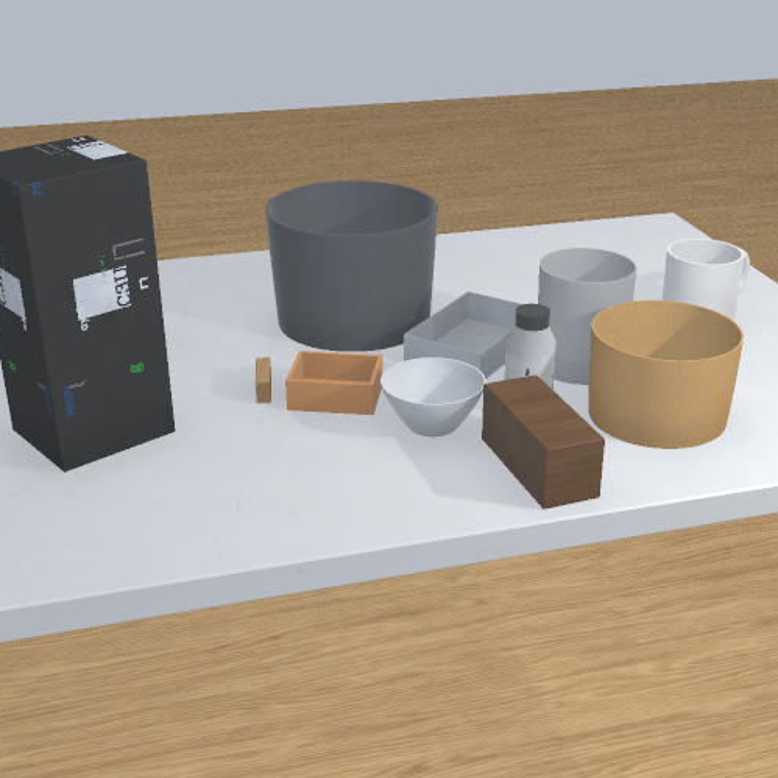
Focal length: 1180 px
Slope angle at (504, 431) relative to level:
90°
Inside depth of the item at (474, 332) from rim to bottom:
2.9 cm
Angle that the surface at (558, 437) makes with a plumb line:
90°
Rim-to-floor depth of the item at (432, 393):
4.1 cm
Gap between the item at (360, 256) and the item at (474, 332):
1.9 cm
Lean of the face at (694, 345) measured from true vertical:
2°
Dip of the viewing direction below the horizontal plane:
27°
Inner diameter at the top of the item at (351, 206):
16.6 cm
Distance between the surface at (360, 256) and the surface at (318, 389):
14.9 cm
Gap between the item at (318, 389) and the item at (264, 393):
1.7 cm
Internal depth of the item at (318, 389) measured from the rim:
2.6 cm
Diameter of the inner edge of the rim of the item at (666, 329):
12.6 cm
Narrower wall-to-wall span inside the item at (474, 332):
8.0 cm
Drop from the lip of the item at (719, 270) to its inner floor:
7.1 cm
